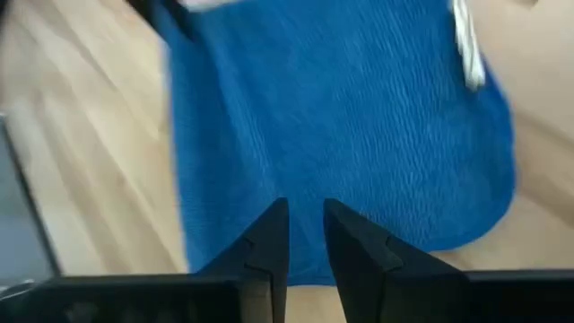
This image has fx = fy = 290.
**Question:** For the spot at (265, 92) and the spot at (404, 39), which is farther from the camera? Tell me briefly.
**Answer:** That's the spot at (265, 92).

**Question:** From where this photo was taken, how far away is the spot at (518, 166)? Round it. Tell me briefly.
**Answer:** That's 11 centimetres.

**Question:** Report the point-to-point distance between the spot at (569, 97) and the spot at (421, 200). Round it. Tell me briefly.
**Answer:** ~6 centimetres

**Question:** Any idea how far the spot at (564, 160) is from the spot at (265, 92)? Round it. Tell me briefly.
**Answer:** Roughly 13 centimetres.

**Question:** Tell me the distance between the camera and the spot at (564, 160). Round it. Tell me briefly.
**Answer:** 10 centimetres.

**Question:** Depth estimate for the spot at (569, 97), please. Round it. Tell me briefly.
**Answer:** About 10 centimetres from the camera.

